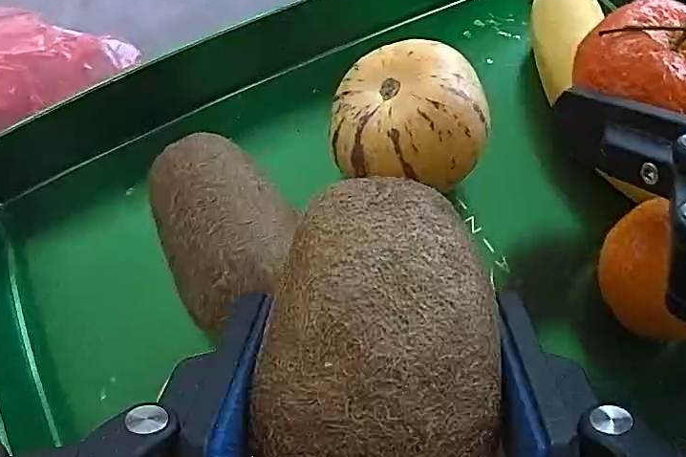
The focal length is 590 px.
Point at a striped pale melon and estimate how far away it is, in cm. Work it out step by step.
Location: (410, 110)
Opposite edges: (334, 99), (490, 126)
Apparent size = √((490 - 334)² + (126 - 99)²) = 158 px
Physical size ≈ 5.0 cm
Distance = focal length · physical size / apparent size = 590 · 5.0 / 158 = 18.7 cm
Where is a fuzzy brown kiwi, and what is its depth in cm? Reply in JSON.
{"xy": [381, 363], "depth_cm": 8.3}
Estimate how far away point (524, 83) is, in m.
0.233
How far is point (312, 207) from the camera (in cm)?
11.4
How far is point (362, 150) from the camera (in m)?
0.176
